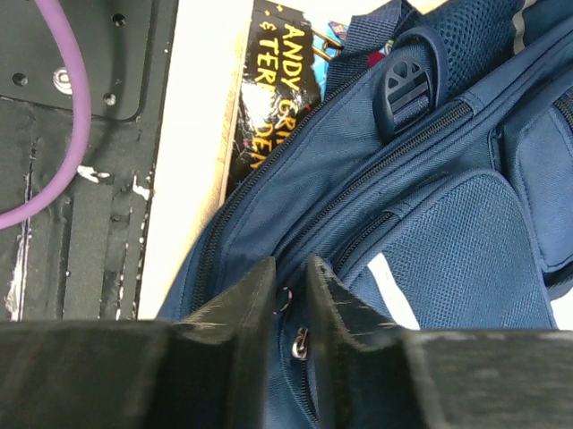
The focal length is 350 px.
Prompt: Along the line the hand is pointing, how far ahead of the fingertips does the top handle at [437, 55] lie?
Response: 4.0 in

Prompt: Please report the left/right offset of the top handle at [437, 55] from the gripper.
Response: 3.0 in right

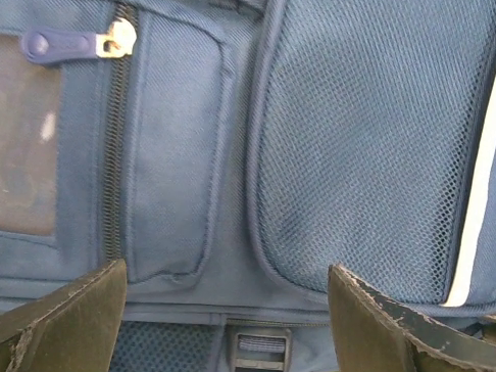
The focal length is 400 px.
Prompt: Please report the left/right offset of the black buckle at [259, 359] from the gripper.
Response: 0.6 in right

